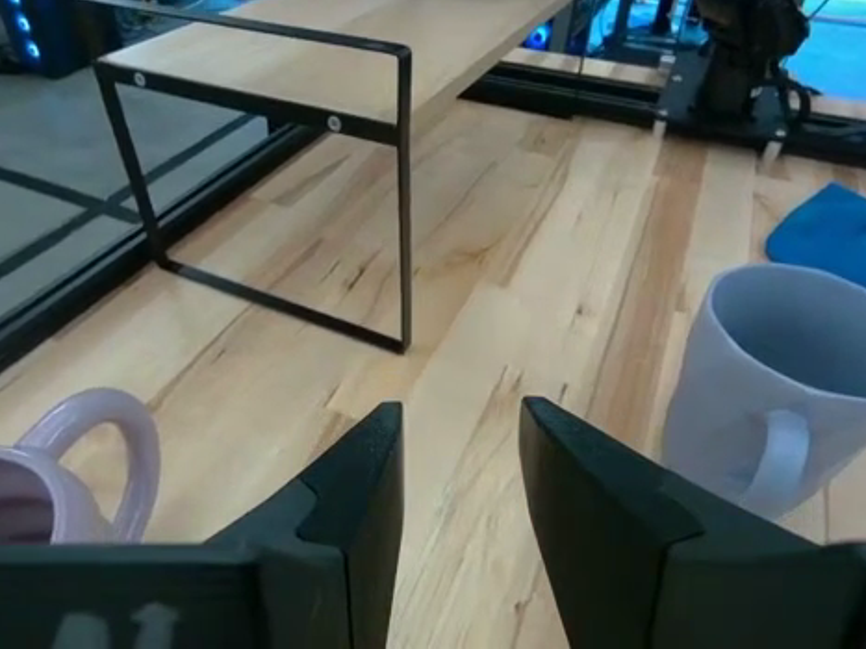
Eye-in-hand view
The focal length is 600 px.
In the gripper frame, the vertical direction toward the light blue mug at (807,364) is down.
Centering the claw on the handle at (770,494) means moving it 0.130 m right and 0.084 m down.
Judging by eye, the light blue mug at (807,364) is 0.294 m from the camera.
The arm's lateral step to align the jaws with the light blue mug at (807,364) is 0.189 m right.
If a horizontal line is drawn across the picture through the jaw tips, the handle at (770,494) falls below it.
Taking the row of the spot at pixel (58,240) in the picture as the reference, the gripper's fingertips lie below it.
